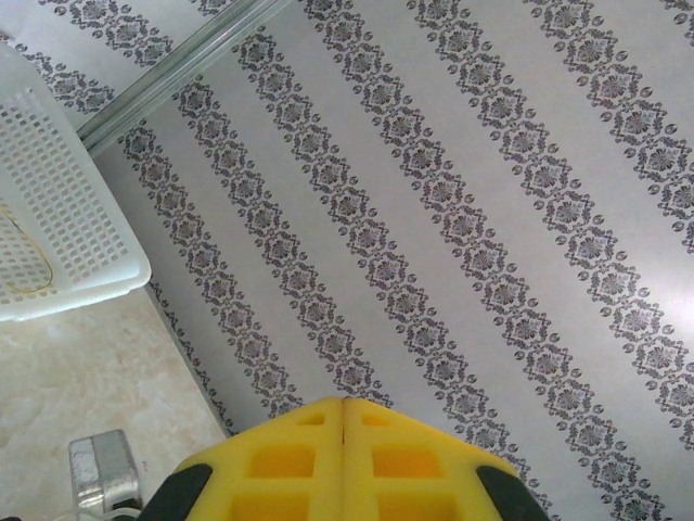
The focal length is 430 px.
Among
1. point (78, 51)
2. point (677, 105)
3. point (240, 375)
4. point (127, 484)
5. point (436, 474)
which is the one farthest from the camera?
point (240, 375)

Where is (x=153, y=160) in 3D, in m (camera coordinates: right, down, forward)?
(-0.332, -0.185, 0.756)

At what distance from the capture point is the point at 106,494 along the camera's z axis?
16.9 cm

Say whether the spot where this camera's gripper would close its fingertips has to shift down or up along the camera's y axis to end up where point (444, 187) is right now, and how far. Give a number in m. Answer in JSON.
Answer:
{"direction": "up", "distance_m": 0.150}

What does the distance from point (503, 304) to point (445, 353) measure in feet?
0.38

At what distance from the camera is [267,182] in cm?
71.0

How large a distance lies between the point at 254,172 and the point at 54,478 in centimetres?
49.1

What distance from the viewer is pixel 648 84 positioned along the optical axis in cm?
57.2

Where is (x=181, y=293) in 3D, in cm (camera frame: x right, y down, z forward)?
(-28.0, 5.2, 75.4)

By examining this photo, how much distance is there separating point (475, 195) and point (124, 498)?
0.58 meters

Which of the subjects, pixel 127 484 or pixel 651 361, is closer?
pixel 127 484

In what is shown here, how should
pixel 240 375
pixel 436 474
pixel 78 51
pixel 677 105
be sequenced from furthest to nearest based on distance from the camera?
pixel 240 375 → pixel 78 51 → pixel 677 105 → pixel 436 474

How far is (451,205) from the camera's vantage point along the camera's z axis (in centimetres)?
64.4

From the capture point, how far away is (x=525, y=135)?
0.61 m

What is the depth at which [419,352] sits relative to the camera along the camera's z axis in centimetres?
66.6

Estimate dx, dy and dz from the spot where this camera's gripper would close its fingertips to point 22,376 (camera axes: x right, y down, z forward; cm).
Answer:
(-32.9, 8.1, 34.1)

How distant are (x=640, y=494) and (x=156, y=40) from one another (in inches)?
39.13

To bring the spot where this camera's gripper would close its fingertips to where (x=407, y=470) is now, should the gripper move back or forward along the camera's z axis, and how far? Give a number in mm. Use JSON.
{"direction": "back", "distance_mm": 20}

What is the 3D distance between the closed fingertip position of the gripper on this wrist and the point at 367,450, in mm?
25

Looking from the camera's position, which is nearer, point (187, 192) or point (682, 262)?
point (682, 262)

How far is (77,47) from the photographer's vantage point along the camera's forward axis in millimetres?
602

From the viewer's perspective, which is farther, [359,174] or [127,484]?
[359,174]

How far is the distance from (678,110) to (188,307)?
0.80 metres

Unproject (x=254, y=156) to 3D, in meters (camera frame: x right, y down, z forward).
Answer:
(-0.143, -0.179, 0.713)

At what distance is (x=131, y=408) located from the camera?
0.53m

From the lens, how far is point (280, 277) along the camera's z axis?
0.71 meters

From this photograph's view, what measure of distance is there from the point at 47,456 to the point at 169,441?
16.3 centimetres
